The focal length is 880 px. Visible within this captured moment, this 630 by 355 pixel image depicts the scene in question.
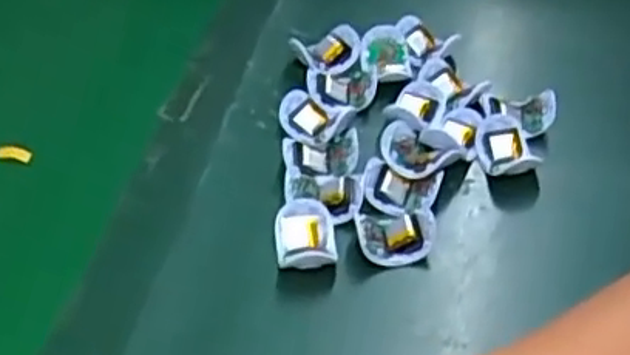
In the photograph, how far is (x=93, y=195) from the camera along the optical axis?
2.840 ft

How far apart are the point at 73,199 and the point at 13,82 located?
0.119m

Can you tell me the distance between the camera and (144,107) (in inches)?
33.07

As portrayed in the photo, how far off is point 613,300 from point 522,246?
122 mm

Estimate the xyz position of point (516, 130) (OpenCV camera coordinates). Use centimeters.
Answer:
(11.9, -2.8, 51.2)

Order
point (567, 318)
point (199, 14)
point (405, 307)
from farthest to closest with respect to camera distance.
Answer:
point (199, 14) > point (405, 307) > point (567, 318)

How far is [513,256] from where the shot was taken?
0.469 meters

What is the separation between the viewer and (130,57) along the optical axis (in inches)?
32.51

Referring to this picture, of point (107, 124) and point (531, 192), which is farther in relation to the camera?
point (107, 124)

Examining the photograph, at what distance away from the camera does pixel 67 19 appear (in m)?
0.821

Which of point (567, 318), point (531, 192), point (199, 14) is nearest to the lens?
point (567, 318)

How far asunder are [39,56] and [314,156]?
421mm

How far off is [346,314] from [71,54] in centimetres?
48.7

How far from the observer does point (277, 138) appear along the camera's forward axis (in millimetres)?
530

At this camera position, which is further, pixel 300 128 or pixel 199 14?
pixel 199 14

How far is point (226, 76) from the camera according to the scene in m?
0.547

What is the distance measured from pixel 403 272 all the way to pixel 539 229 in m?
0.089

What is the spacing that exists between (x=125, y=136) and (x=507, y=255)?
48.4cm

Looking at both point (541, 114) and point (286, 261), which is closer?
point (286, 261)

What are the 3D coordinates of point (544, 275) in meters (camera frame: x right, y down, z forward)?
(0.123, 0.053, 0.462)

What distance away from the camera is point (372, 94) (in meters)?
0.540

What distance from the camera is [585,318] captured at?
1.155 feet

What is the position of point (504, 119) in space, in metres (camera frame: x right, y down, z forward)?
(0.112, -0.034, 0.513)
